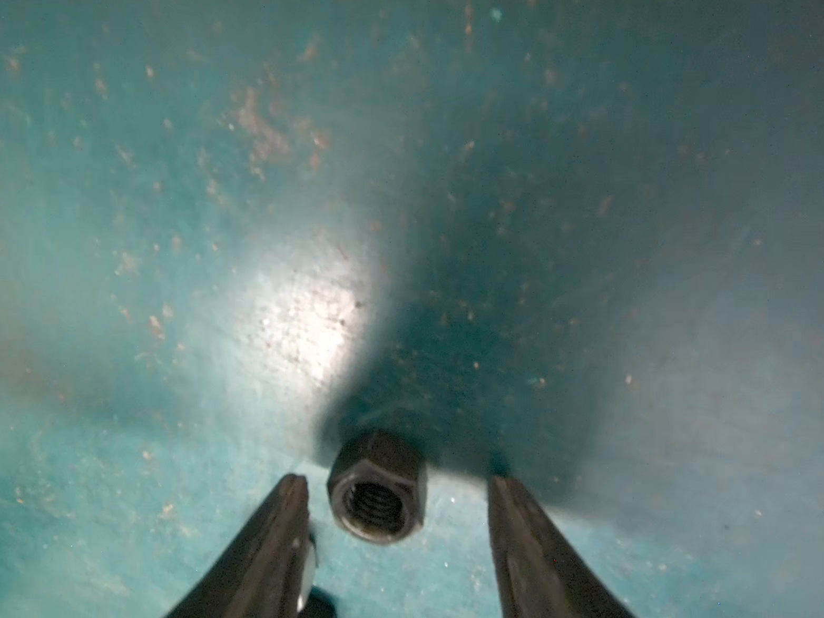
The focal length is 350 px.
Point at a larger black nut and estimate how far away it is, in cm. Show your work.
Pixel: (377, 475)
Edges: (327, 487), (425, 487)
Apparent span = 425 - 327 = 98 px
Actual span ≈ 2.5 cm
Distance = focal length · actual span / apparent span = 350 · 2.5 / 98 = 8.9 cm
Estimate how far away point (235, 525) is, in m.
0.119
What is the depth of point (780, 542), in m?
0.086
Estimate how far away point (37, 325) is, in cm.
10.7
